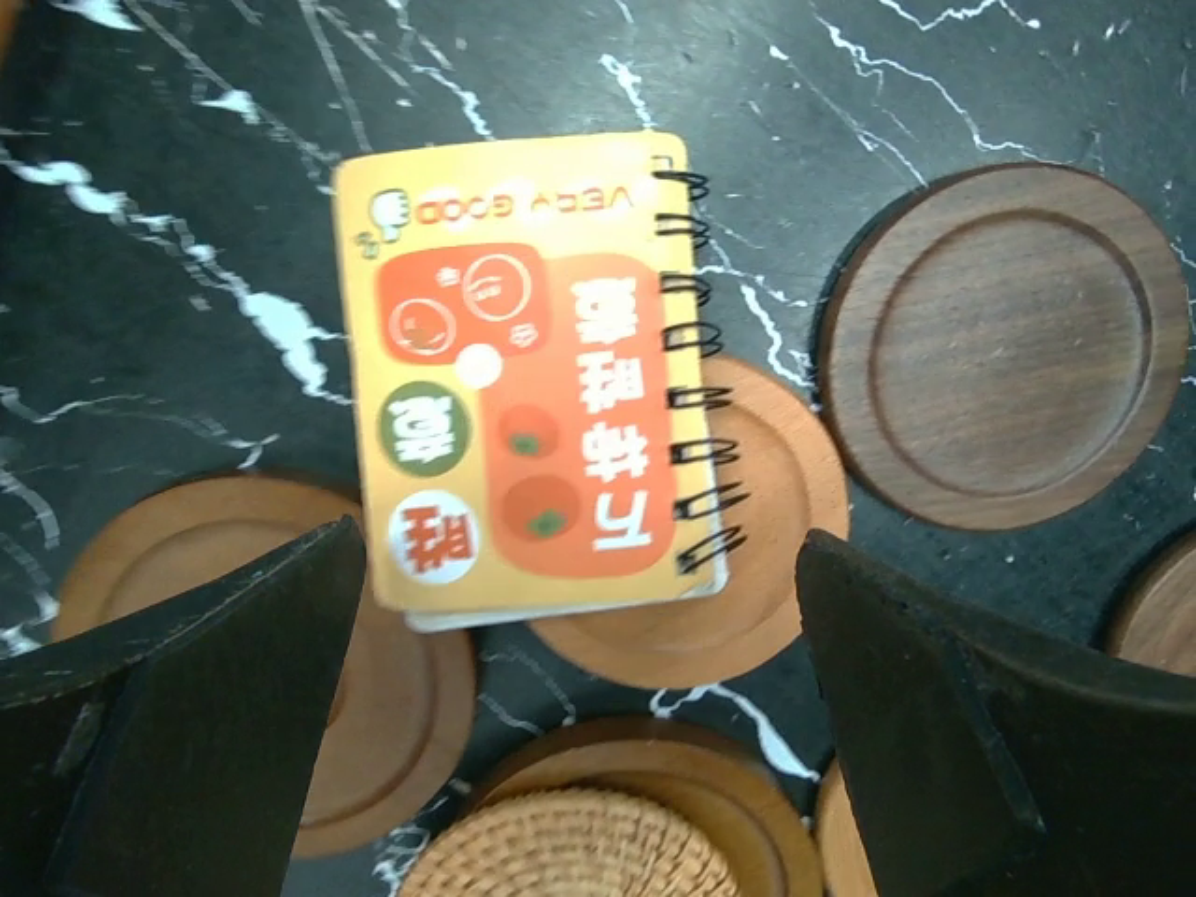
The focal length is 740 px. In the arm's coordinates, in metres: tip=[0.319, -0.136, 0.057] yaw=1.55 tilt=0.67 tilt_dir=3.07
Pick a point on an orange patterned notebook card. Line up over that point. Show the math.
Orange patterned notebook card: at (537, 456)
Going straight down, the gripper lands at: (574, 521)
Offset right in the picture ~ -0.007 m
Offset up in the picture ~ 0.014 m
Picture right, in the arm's axes = (cos(yaw), sin(yaw)) = (cos(1.55), sin(1.55)) = (0.021, 1.000)
Picture up, in the arm's axes = (-sin(yaw), cos(yaw)) = (-1.000, 0.021)
Move = offset right * picture right + offset up * picture up = -0.007 * (0.021, 1.000) + 0.014 * (-1.000, 0.021) = (-0.014, -0.007) m
New position = tip + move = (0.319, -0.136) + (-0.014, -0.007) = (0.305, -0.143) m
Distance to move = sqrt((-0.014)**2 + (-0.007)**2) = 0.016 m
Lined up to begin with (within 0.02 m)? 0.016 < 0.02, so yes
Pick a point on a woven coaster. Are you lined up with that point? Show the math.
Woven coaster: at (574, 841)
Going straight down, the gripper lands at: (574, 521)
Offset right in the picture ~ 0.001 m
Offset up in the picture ~ -0.090 m
Picture right, in the arm's axes = (cos(yaw), sin(yaw)) = (cos(1.55), sin(1.55)) = (0.021, 1.000)
Picture up, in the arm's axes = (-sin(yaw), cos(yaw)) = (-1.000, 0.021)
Move = offset right * picture right + offset up * picture up = 0.001 * (0.021, 1.000) + (-0.090) * (-1.000, 0.021) = (0.090, -0.001) m
New position = tip + move = (0.319, -0.136) + (0.090, -0.001) = (0.409, -0.137) m
Distance to move = sqrt(0.090**2 + (-0.001)**2) = 0.090 m
Lined up (within 0.02 m)? 0.090 >= 0.02, so no
